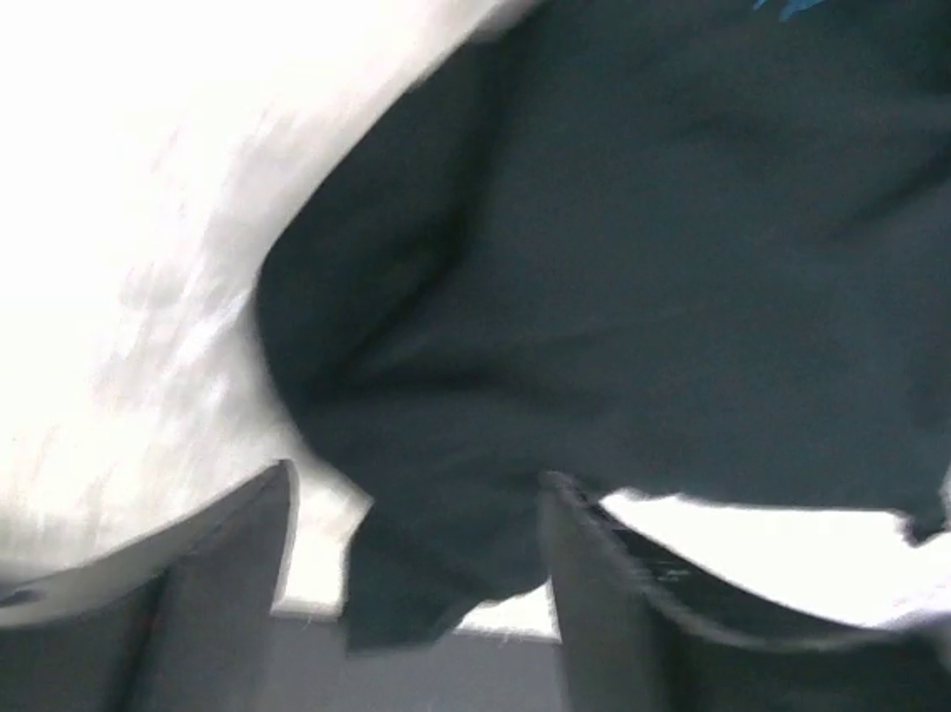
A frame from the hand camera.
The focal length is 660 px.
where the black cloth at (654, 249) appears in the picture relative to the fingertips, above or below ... above
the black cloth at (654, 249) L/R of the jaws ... right
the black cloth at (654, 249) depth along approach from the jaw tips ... 17 cm
